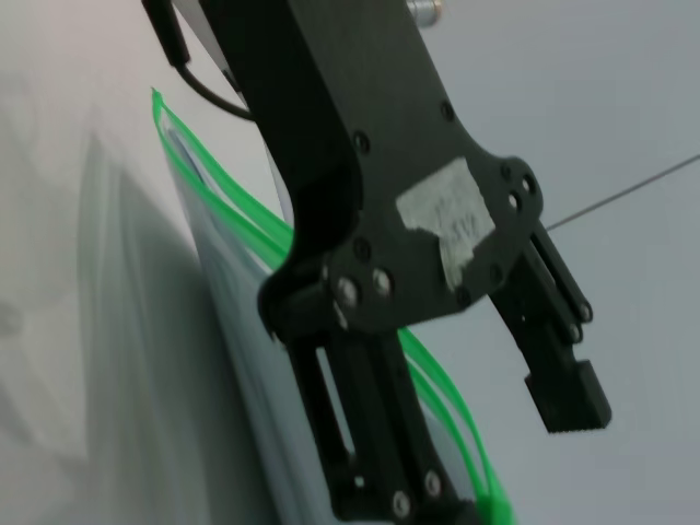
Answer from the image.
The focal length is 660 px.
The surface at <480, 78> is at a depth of 25.2 inches.
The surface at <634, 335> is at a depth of 18.7 inches.
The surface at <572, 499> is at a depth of 17.4 inches.
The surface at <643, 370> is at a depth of 18.2 inches.
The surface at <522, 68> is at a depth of 24.7 inches.
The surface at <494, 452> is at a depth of 18.7 inches.
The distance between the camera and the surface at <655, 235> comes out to 19.9 inches.
